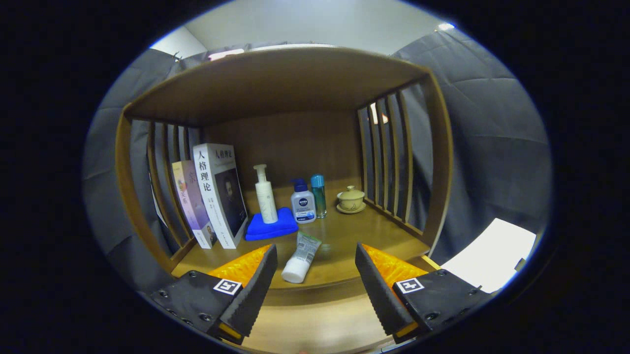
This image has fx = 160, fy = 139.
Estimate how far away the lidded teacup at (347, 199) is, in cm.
46.8
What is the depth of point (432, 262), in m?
0.208
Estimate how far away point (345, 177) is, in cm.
56.0
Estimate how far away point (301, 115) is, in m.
0.487
